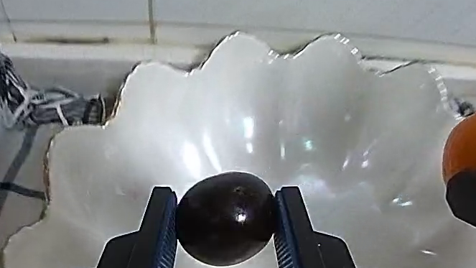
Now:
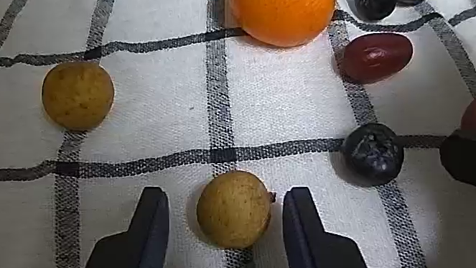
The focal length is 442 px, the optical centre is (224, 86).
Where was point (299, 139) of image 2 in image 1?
out of view
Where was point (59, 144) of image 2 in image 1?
out of view
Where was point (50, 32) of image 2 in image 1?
out of view
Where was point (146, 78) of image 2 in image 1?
out of view
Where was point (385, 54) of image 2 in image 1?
out of view
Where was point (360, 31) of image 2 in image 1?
out of view
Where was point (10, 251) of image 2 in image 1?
out of view
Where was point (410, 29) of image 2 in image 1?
out of view
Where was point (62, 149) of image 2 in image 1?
out of view
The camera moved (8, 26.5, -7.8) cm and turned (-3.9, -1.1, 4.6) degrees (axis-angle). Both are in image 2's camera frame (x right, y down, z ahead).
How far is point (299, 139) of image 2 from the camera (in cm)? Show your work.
In image 1: out of view, so can't triangulate
Depth ≈ 15.5 cm
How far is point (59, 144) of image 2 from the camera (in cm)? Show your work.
In image 1: out of view, so can't triangulate
Depth ≈ 15.2 cm
